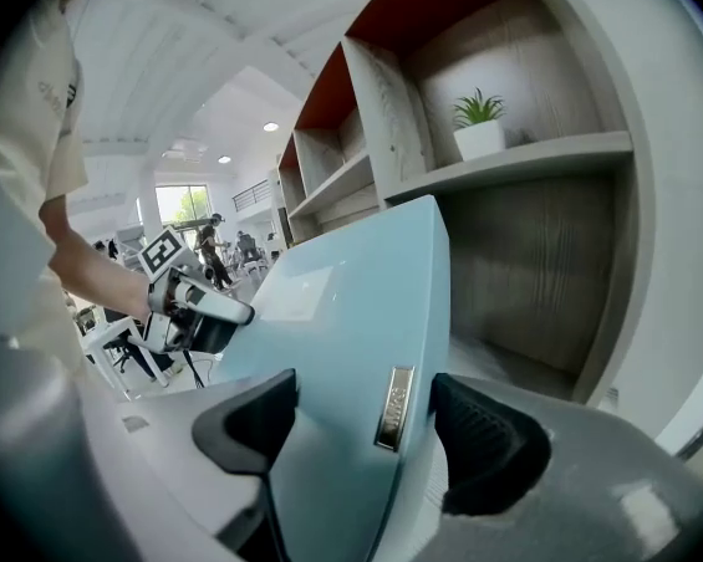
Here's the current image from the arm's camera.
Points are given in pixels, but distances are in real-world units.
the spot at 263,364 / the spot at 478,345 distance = 34.4cm
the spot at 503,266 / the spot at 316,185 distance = 47.4cm
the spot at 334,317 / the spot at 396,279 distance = 4.3cm
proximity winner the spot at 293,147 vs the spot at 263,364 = the spot at 263,364
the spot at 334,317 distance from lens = 11.1cm
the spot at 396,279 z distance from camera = 10.4cm
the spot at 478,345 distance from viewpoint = 29.0cm
